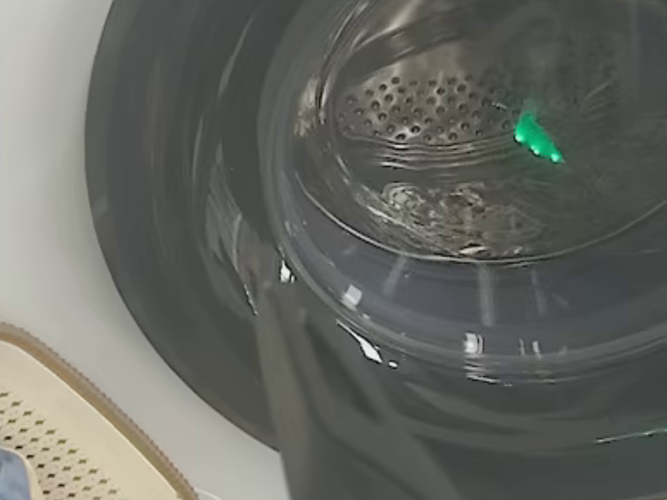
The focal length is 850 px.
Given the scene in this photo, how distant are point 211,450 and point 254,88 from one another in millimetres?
317

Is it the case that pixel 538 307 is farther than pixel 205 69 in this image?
Yes

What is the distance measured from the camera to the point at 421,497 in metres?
0.080

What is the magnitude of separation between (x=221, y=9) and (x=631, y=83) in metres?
0.240

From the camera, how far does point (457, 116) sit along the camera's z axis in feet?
1.735

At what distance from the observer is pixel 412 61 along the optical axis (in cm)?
49.7

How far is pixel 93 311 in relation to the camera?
0.556 metres

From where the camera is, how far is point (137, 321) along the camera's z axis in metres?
0.513

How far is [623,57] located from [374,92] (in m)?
0.130

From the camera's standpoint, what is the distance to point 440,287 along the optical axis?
0.592 meters

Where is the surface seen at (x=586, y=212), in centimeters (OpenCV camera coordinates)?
(14.8, -2.4, 56.8)

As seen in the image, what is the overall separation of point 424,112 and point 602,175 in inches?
4.32

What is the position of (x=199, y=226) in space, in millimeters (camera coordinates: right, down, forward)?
(-74, -11, 475)

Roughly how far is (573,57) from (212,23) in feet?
0.687

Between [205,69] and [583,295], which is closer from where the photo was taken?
[205,69]

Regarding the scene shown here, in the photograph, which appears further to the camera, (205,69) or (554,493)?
(554,493)

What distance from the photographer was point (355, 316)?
563 mm

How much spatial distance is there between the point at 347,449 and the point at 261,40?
0.358 meters

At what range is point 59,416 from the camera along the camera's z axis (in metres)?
0.585

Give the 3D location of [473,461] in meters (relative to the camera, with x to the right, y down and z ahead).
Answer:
(0.081, 0.130, 0.580)

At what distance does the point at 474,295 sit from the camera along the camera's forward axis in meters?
0.600
